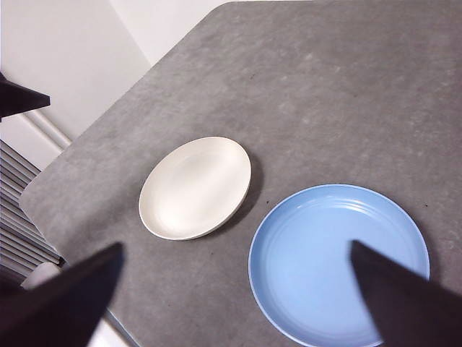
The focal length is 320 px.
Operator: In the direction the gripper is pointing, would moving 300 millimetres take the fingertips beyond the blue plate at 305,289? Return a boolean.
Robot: true
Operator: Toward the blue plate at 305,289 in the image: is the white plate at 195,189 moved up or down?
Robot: down
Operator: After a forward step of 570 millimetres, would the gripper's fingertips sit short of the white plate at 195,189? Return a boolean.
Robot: false
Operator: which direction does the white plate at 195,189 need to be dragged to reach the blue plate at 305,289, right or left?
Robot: right
